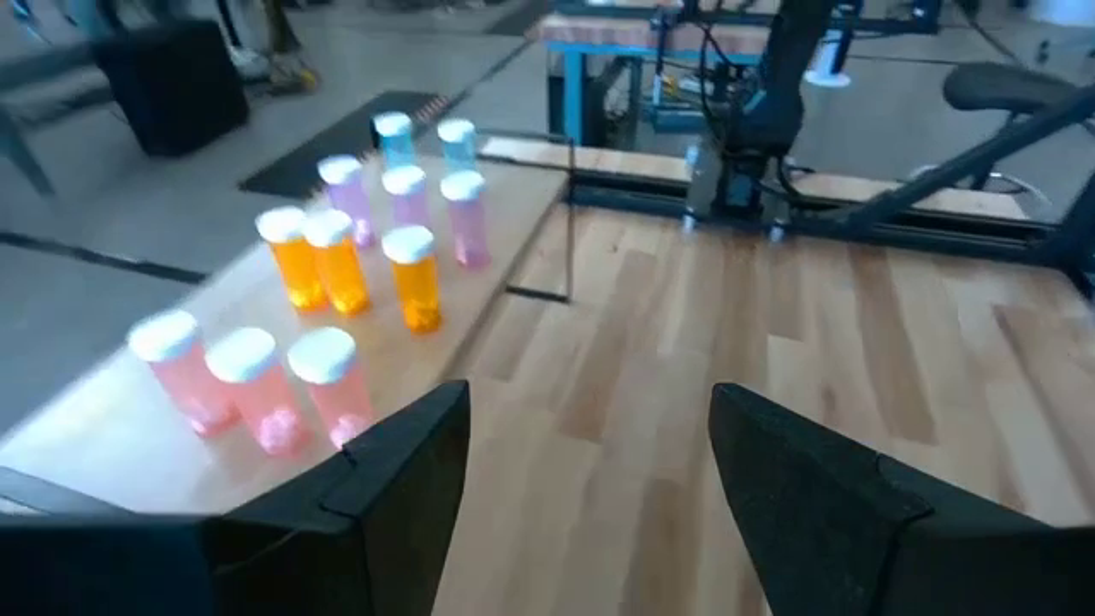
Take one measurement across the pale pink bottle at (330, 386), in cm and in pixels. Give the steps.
True span: about 2.3 cm
Opposite edges: (312, 397), (360, 370)
Apparent span = sqrt((360 - 312)^2 + (397 - 370)^2) = 55 px
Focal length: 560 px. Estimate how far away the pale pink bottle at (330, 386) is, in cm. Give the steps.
Distance = focal length * true span / apparent span = 560 * 2.3 / 55 = 23.4 cm
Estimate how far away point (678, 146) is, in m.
2.429
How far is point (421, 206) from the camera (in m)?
0.376
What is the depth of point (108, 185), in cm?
260.9
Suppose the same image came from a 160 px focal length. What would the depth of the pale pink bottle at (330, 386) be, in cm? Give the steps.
Distance = focal length * true span / apparent span = 160 * 2.3 / 55 = 6.7 cm
